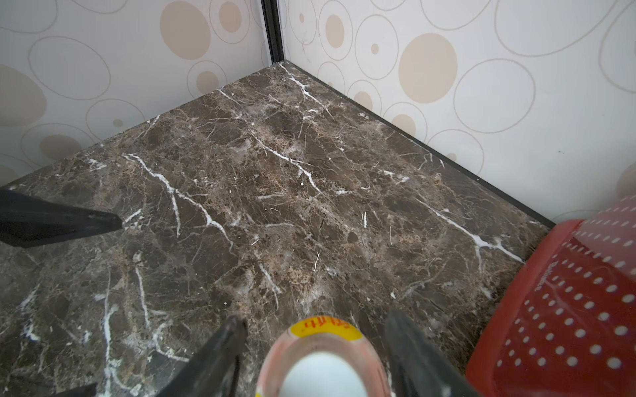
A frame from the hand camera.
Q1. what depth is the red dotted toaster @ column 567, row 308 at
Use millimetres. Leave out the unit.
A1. 176

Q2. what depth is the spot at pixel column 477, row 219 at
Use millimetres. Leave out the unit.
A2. 334

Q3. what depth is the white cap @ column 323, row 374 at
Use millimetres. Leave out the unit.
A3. 71

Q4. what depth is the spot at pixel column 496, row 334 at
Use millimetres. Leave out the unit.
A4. 227

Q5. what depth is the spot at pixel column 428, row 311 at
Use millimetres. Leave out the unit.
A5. 268

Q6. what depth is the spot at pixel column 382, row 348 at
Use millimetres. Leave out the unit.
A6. 248

